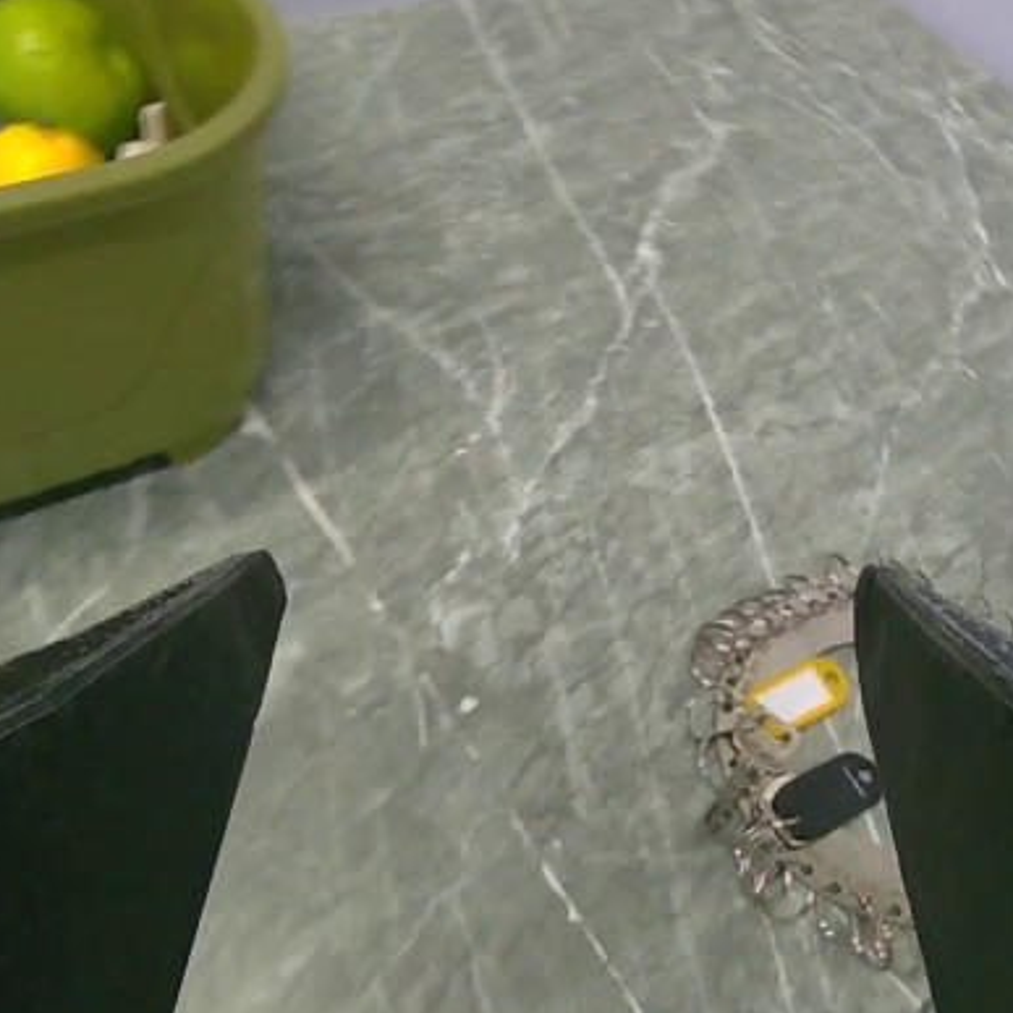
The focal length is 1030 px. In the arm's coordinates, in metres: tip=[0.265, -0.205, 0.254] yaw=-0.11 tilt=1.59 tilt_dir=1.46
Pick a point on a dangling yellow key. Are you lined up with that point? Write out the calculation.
Dangling yellow key: pixel (807, 689)
Going straight down, the gripper lands at: (452, 990)
Offset right in the picture: about 0.130 m
Offset up in the picture: about 0.116 m
Picture right, in the arm's axes = (cos(yaw), sin(yaw)) = (cos(-0.11), sin(-0.11)) = (0.994, -0.110)
Picture up, in the arm's axes = (-sin(yaw), cos(yaw)) = (0.110, 0.994)
Move = offset right * picture right + offset up * picture up = 0.130 * (0.994, -0.110) + 0.116 * (0.110, 0.994) = (0.142, 0.101) m
New position = tip + move = (0.265, -0.205) + (0.142, 0.101) = (0.407, -0.104) m
Distance to move = sqrt(0.142^2 + 0.101^2) = 0.174 m
Lined up (within 0.02 m)? 0.174 >= 0.02, so no
